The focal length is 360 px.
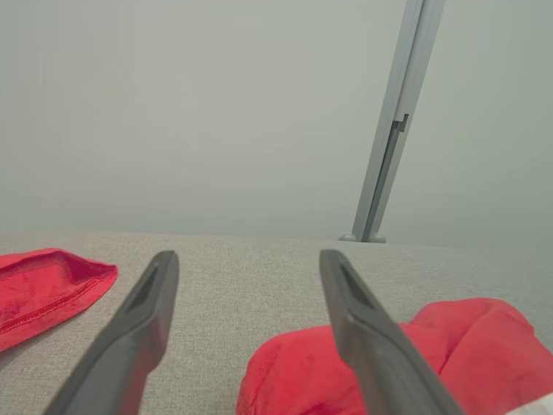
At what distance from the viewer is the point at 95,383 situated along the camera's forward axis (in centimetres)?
6.3

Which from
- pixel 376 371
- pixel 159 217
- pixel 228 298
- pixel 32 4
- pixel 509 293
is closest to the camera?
pixel 376 371

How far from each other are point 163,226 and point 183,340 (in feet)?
1.60

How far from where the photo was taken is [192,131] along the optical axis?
2.171 ft

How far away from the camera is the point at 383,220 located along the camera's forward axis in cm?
81.3

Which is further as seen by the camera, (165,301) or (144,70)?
(144,70)

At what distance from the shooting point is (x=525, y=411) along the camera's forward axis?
0.668 feet

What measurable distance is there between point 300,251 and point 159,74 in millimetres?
405

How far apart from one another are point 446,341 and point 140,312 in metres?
0.21

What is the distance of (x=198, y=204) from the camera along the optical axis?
727mm

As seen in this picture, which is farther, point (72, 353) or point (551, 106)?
point (551, 106)

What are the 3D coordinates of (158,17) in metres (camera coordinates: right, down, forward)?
(-0.194, -0.310, 0.573)

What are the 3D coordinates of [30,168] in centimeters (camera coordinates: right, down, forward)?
(-46.9, -7.4, 65.0)

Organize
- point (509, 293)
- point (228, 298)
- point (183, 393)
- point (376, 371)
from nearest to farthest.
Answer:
point (376, 371) → point (183, 393) → point (228, 298) → point (509, 293)

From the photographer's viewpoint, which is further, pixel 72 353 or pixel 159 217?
pixel 159 217

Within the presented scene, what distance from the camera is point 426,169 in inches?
30.27

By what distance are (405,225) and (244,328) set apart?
62.2cm

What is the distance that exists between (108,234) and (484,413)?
0.41 meters

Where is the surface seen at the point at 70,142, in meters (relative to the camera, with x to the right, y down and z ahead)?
(-0.381, -0.119, 0.640)

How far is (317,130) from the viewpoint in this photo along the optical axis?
2.276 ft

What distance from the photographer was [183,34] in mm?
590

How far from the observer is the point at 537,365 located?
221 millimetres

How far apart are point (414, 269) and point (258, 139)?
0.38 metres
